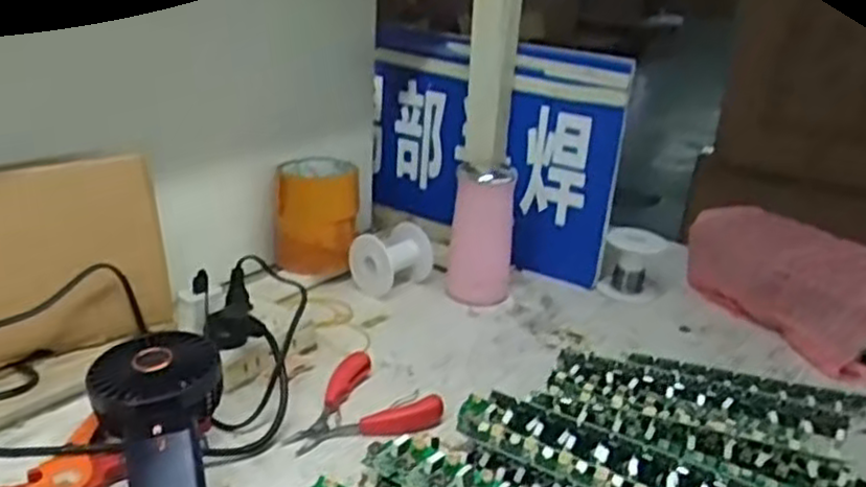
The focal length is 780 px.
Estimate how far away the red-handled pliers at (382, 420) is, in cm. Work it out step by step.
Opposite edges: (282, 444), (443, 411)
True span across the line of sight: about 13.2 cm
Apparent span = sqrt((443 - 282)^2 + (444 - 411)^2) = 164 px
Depth = focal length * true span / apparent span = 780 * 13.2 / 164 = 62.8 cm
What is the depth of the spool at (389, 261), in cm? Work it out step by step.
Opposite edges: (350, 273), (432, 247)
True span across the line of sight: about 9.2 cm
Apparent span = sqrt((432 - 350)^2 + (273 - 247)^2) = 86 px
Depth = focal length * true span / apparent span = 780 * 9.2 / 86 = 83.4 cm
